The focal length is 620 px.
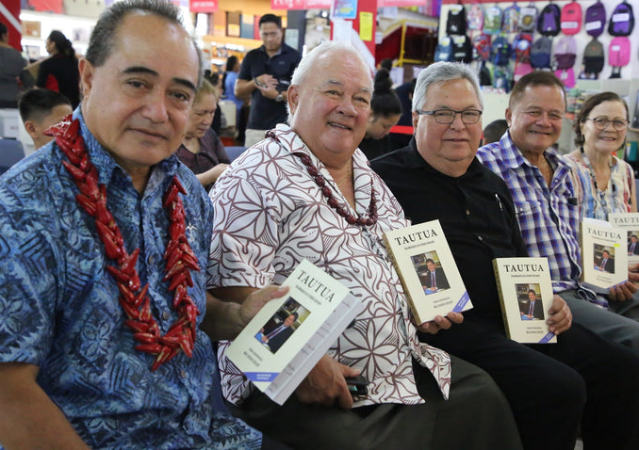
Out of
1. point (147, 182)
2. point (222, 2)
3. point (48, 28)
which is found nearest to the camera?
point (147, 182)

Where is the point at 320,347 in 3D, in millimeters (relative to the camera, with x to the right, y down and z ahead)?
(3, 285, 1430)

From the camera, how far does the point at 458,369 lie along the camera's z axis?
206 centimetres

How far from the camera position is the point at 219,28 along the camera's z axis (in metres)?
18.8

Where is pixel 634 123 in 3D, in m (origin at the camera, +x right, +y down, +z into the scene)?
(3.36, -1.08, 6.62)

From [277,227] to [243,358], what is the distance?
536 millimetres

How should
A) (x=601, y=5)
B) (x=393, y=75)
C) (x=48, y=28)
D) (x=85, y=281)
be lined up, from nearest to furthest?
1. (x=85, y=281)
2. (x=601, y=5)
3. (x=393, y=75)
4. (x=48, y=28)

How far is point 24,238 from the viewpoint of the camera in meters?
1.09

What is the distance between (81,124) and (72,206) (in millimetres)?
211

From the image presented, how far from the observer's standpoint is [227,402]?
74.6 inches

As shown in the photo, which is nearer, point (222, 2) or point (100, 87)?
point (100, 87)

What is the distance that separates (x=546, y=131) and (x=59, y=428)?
272 centimetres

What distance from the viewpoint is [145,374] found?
1265 millimetres

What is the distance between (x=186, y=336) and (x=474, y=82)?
184 centimetres

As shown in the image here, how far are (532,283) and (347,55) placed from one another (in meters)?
1.11

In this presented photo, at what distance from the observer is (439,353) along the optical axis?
2100 mm

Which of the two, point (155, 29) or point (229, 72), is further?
point (229, 72)

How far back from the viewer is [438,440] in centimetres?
190

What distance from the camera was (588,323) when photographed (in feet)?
8.89

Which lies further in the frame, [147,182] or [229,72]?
[229,72]

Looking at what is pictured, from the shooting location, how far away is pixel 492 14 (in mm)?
9561

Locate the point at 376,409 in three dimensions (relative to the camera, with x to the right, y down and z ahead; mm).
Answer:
(164, 530, 1775)

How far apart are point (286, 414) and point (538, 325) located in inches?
44.6
